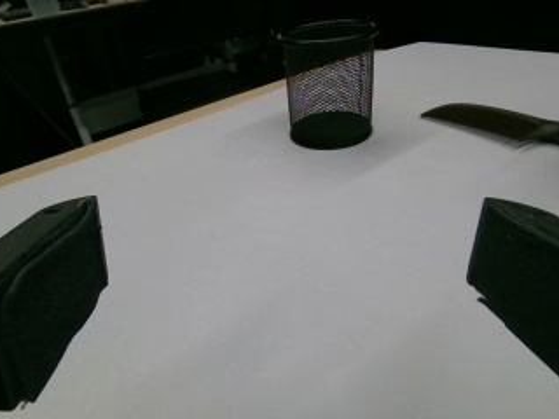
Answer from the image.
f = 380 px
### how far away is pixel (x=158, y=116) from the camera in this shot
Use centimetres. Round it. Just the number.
114

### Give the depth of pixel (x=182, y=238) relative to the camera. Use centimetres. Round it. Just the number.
27

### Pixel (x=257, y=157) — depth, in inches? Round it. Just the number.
14

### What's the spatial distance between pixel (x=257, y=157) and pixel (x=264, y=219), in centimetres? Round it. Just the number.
10

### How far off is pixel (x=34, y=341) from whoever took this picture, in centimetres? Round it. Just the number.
6

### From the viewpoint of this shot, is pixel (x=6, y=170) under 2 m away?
Yes

